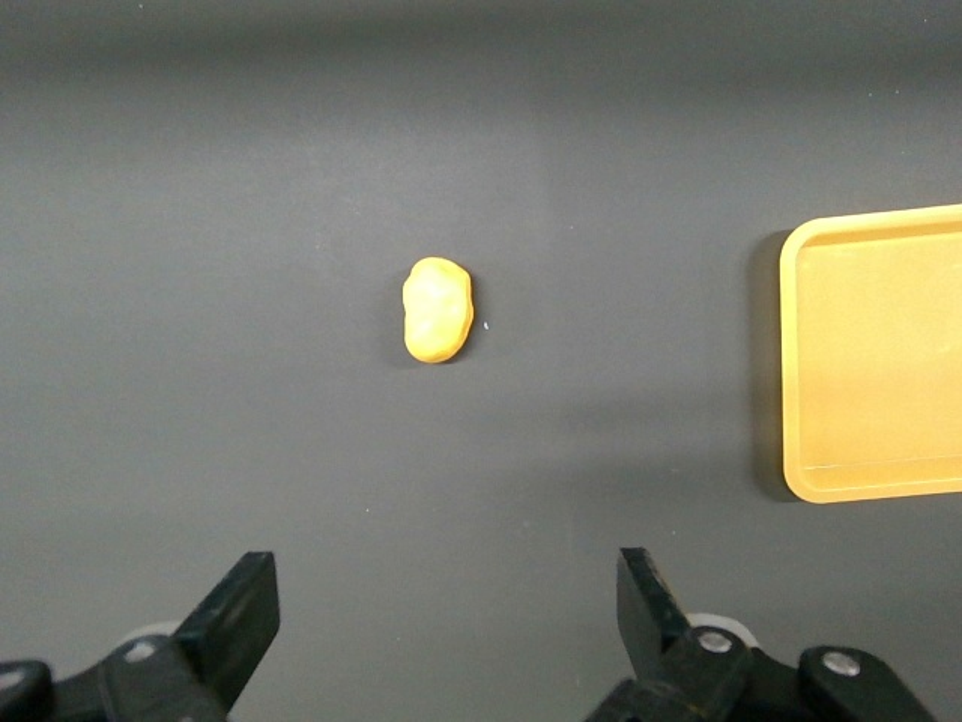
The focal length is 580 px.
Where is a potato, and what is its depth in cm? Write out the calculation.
Pixel: (438, 312)
Endpoints: (436, 256), (441, 362)
Size in pixels = sqrt((441 - 436)**2 + (362 - 256)**2) = 106 px
True size ~ 9.4 cm
Depth = focal length * true size / size in pixels = 580 * 9.4 / 106 = 51.4 cm
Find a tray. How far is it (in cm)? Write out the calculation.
Pixel: (880, 354)
Endpoints: (870, 214), (875, 496)
Size in pixels = sqrt((875 - 870)**2 + (496 - 214)**2) = 282 px
True size ~ 26.3 cm
Depth = focal length * true size / size in pixels = 580 * 26.3 / 282 = 54.1 cm
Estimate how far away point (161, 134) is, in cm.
53.5
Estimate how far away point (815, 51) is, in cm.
51.1
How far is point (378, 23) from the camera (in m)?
0.517
